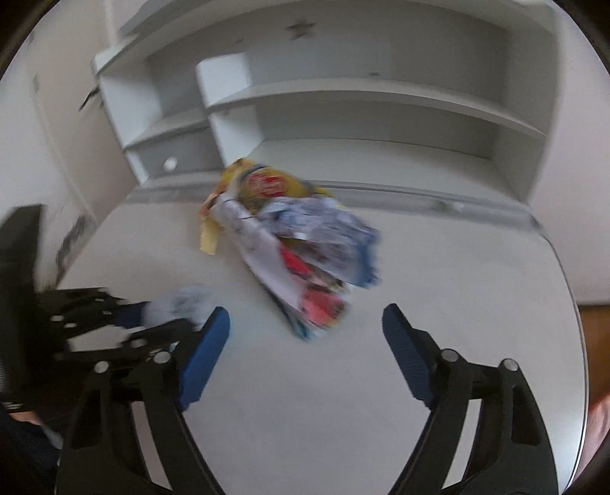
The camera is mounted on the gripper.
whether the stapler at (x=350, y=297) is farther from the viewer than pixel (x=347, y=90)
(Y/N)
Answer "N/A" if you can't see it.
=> N/A
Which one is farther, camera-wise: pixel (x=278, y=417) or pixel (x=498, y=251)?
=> Pixel (x=498, y=251)
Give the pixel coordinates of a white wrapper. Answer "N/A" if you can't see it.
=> (x=270, y=260)
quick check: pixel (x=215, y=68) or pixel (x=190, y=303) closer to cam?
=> Pixel (x=190, y=303)
